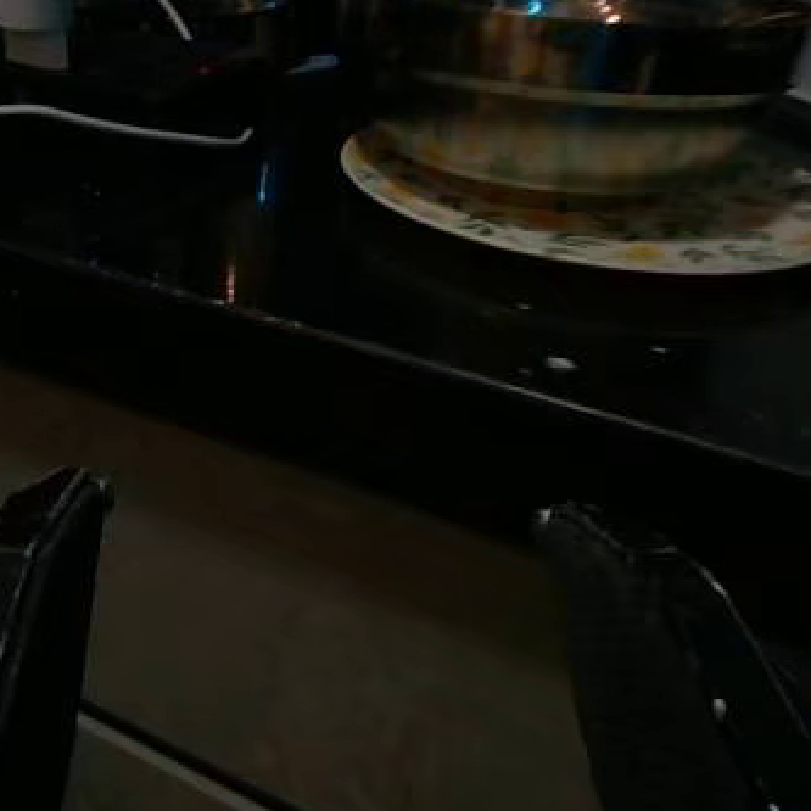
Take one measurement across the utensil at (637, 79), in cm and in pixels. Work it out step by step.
Actual span ≈ 14.1 cm
Edge pixels: (369, 72), (788, 84)
Apparent span = √((788 - 369)² + (84 - 72)²) = 419 px
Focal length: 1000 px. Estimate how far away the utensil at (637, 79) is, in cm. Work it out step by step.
Depth = focal length · actual span / apparent span = 1000 · 14.1 / 419 = 33.7 cm
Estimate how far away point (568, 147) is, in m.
0.336
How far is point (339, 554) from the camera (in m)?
0.339
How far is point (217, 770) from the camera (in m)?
0.422
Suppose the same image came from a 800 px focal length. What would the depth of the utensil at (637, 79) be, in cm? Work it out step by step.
Depth = focal length · actual span / apparent span = 800 · 14.1 / 419 = 26.9 cm
